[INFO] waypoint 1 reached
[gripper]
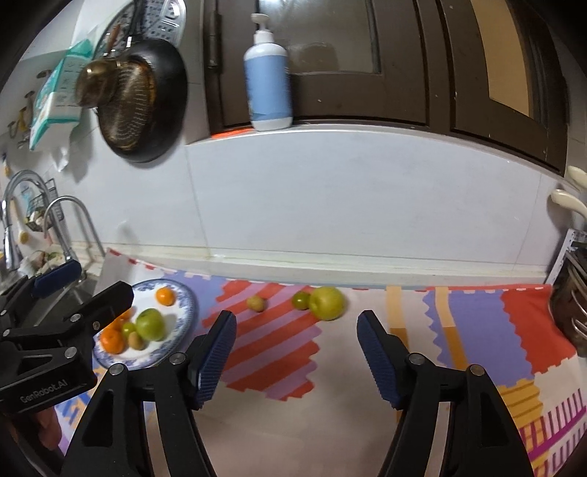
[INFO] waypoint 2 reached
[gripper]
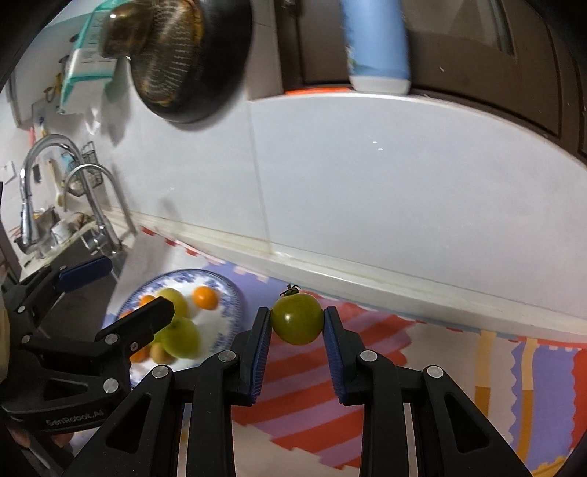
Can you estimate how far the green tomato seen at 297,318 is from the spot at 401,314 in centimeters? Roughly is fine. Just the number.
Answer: 19
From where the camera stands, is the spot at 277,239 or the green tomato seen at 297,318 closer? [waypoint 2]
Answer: green tomato seen at 297,318
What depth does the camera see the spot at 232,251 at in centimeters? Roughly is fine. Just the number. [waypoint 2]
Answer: 34
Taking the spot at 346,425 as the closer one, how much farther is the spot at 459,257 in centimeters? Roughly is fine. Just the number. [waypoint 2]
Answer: 3
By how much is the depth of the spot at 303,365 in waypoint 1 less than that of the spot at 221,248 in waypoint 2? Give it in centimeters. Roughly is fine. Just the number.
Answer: 10
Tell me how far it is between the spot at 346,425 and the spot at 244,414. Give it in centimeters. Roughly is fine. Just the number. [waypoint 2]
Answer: 10
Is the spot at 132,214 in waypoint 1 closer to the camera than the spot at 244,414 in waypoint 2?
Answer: No.
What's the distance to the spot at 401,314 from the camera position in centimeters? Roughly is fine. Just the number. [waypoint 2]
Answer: 25
